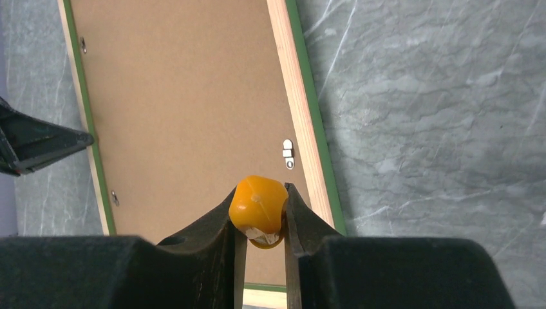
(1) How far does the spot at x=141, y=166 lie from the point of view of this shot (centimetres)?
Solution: 32.9 cm.
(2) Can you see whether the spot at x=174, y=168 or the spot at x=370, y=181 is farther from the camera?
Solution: The spot at x=174, y=168.
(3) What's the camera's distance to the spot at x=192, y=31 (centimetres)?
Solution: 26.7 cm.
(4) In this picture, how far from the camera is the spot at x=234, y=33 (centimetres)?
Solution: 24.2 cm.
